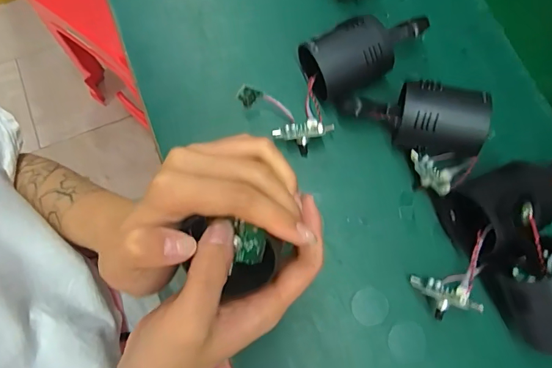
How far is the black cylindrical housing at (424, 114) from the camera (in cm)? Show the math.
Edge pixels: (337, 102), (489, 133)
Actual span ≈ 13.0 cm
Span in pixels = √((489 - 337)² + (133 - 102)²) = 155 px
Focal length ≈ 410 px
Depth = focal length · actual span / span in pixels = 410 · 13.0 / 155 = 34.4 cm
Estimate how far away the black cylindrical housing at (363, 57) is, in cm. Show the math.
Edge pixels: (307, 78), (426, 17)
Actual span ≈ 11.8 cm
Span in pixels = √((426 - 307)² + (78 - 17)²) = 134 px
Depth = focal length · actual span / span in pixels = 410 · 11.8 / 134 = 36.1 cm
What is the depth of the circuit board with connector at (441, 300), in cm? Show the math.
Edge pixels: (409, 276), (483, 310)
Actual span ≈ 6.3 cm
Span in pixels = √((483 - 409)² + (310 - 276)²) = 81 px
Depth = focal length · actual span / span in pixels = 410 · 6.3 / 81 = 31.9 cm
